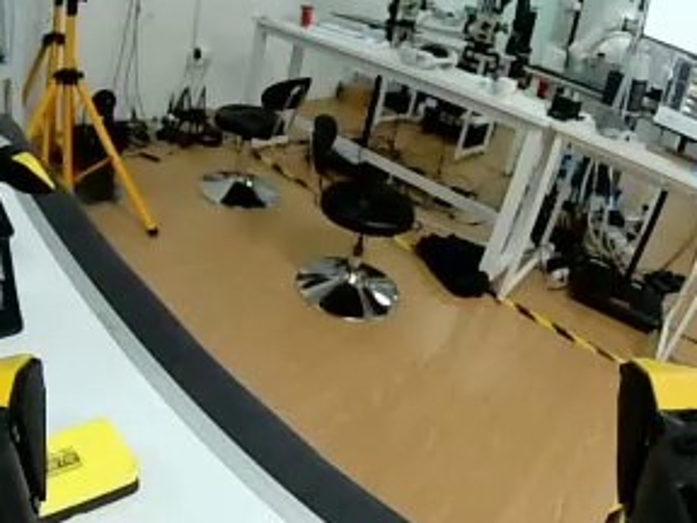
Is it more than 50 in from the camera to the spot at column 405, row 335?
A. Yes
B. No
A
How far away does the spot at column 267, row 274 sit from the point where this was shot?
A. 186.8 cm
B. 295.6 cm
A
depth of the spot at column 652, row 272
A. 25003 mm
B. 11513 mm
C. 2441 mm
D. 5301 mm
C
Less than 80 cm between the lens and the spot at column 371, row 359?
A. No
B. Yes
A
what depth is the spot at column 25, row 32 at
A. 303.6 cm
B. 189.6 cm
B
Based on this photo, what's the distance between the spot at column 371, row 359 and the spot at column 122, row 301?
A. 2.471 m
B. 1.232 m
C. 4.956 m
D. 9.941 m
B
